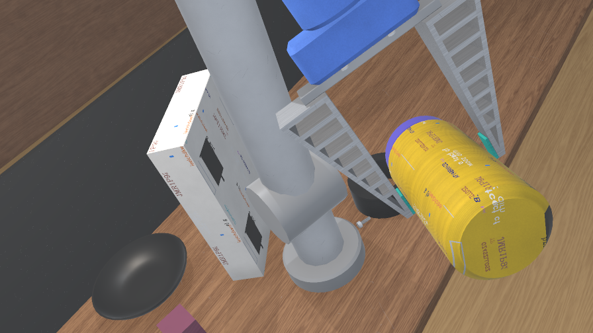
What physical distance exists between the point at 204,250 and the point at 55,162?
1.547ft

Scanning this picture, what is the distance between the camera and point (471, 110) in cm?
32.7

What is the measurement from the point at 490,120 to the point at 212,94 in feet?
1.675

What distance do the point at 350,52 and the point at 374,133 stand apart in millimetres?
727

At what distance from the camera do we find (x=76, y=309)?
1.251m

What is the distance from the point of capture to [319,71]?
0.967ft

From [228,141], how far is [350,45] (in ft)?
1.706

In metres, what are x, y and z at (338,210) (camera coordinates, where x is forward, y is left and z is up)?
(0.882, -0.075, -0.079)

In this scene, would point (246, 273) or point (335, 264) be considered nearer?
point (335, 264)

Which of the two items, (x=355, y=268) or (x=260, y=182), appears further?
(x=355, y=268)

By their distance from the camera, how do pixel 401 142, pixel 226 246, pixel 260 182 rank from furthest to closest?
pixel 226 246
pixel 260 182
pixel 401 142

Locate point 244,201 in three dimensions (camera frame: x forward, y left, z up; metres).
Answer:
(0.806, 0.085, -0.058)

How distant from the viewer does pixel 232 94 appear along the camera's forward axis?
0.547 metres

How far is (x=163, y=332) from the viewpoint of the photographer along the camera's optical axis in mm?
755

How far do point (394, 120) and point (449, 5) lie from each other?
74.1 cm

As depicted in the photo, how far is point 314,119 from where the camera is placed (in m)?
0.316

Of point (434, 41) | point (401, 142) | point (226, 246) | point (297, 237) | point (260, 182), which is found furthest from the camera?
point (226, 246)

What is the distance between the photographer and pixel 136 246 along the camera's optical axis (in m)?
0.940

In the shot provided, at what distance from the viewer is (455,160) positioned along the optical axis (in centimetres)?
32.0

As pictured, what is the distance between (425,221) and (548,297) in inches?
48.58

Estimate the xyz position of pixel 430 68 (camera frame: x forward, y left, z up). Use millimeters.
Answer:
(1116, -302, 222)

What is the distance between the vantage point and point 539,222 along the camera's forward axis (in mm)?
288
